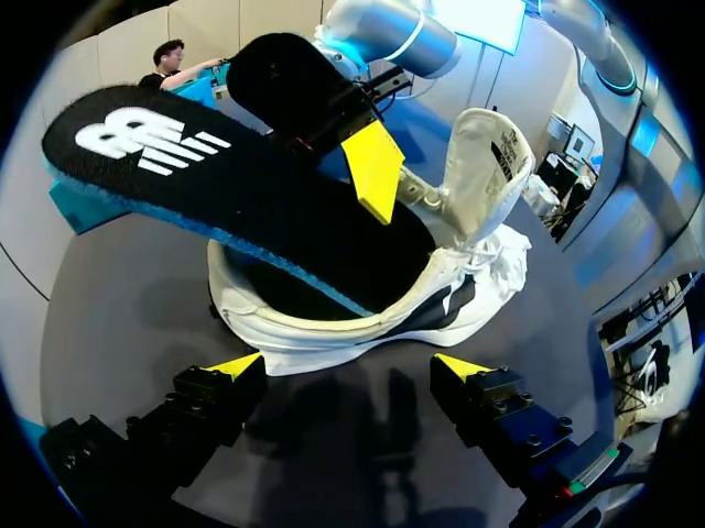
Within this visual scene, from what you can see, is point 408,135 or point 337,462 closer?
point 337,462

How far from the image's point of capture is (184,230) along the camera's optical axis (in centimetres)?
24.3

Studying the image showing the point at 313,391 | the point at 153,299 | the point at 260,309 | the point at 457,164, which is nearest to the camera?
the point at 260,309

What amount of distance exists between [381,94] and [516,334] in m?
0.26

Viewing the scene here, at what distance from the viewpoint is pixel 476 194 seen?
12.5 cm

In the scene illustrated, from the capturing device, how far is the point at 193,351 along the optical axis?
0.551 ft

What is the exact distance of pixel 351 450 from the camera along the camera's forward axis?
140mm

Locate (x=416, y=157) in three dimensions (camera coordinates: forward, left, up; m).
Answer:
(0.375, -0.120, 0.202)

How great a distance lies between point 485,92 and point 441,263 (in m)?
2.48

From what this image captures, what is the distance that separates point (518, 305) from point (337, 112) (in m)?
0.27

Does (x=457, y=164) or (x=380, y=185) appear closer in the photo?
(x=380, y=185)

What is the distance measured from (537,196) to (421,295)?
2.30 metres

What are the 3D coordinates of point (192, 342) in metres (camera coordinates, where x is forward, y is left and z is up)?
(0.172, 0.146, -0.068)

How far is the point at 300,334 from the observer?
11.1cm

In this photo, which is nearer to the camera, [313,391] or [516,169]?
[516,169]

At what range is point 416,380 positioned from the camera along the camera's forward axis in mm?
175

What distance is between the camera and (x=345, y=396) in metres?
0.17

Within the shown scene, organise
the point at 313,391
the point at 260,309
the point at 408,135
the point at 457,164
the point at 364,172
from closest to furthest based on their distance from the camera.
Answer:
1. the point at 364,172
2. the point at 260,309
3. the point at 457,164
4. the point at 313,391
5. the point at 408,135

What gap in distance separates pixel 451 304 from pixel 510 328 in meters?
0.13

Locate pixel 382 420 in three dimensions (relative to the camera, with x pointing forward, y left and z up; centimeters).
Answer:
(15.5, -2.6, -11.9)

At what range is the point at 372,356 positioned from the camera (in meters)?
0.18

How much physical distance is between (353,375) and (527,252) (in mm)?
299

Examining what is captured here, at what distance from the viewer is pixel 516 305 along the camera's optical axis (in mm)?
222
